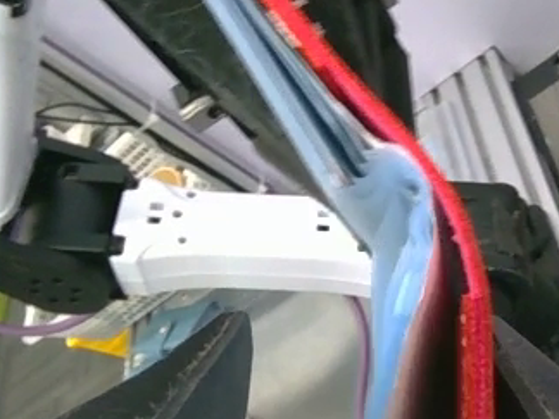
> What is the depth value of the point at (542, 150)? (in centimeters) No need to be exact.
Roughly 64 centimeters.
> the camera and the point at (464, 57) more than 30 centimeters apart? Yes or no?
Yes
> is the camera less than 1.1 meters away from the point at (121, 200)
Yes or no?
Yes
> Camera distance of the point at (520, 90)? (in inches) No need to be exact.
Roughly 28 inches from the viewpoint.
